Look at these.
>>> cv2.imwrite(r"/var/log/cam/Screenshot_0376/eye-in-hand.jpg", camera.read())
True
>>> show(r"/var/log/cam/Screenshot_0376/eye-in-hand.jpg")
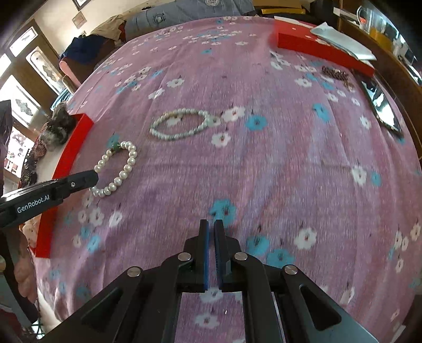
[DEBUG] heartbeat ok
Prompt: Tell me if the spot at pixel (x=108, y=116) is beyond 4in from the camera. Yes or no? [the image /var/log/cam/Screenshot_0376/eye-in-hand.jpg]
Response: Yes.

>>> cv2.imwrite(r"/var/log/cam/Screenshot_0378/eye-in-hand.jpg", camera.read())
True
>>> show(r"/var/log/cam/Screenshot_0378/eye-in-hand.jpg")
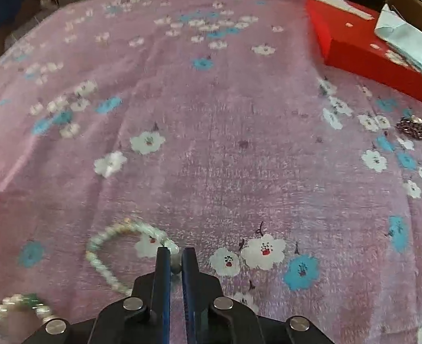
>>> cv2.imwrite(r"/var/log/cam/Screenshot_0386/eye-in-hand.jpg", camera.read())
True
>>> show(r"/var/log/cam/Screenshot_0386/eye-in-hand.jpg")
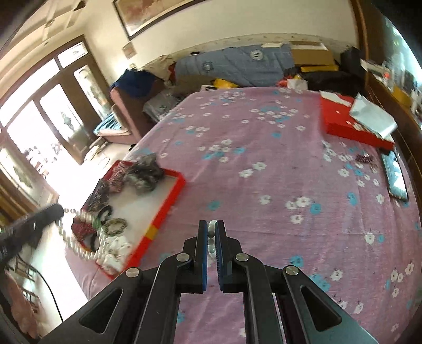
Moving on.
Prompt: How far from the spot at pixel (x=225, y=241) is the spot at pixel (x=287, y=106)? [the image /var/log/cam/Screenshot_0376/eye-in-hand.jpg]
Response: 6.4in

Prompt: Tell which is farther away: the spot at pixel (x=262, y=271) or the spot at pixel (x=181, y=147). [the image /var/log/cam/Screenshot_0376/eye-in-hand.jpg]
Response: It would be the spot at pixel (x=181, y=147).

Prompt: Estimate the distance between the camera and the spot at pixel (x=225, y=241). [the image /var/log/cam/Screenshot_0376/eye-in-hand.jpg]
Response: It's roughly 3.7in from the lens.

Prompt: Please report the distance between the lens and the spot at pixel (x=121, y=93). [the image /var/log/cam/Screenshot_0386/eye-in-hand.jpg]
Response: Roughly 55.1in from the viewpoint.

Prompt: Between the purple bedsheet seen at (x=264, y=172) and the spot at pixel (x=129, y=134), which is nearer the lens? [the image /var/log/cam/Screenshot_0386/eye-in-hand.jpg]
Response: The purple bedsheet seen at (x=264, y=172), I think.

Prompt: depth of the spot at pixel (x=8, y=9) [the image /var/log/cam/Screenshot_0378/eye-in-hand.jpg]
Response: 38.0in from the camera.

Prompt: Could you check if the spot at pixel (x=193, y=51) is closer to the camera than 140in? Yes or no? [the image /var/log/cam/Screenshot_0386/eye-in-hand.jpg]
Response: Yes.

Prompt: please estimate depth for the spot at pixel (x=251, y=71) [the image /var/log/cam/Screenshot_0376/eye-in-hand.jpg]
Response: It's roughly 7.6in from the lens.

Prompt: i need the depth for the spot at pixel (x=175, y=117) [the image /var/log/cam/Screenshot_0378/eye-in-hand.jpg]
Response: It's 8.0in away.

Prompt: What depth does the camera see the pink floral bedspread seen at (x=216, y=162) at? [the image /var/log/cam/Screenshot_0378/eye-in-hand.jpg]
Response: It's roughly 7.0in from the lens.

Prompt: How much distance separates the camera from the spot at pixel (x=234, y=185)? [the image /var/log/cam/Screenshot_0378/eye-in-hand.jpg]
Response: Roughly 6.6in.

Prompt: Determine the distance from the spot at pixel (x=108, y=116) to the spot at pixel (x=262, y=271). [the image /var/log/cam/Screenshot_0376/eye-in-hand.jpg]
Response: It's about 11.4in.

